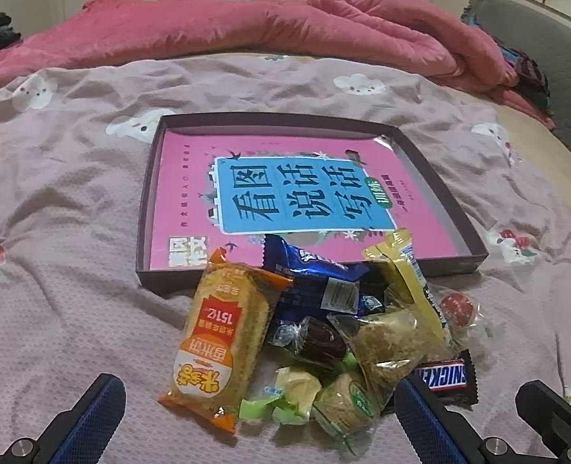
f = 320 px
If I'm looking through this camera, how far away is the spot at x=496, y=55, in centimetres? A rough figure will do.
roughly 90 centimetres
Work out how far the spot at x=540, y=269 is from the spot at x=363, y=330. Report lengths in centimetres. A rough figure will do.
roughly 30 centimetres
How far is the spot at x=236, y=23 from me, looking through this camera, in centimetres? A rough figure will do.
roughly 63 centimetres
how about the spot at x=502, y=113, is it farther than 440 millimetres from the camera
yes
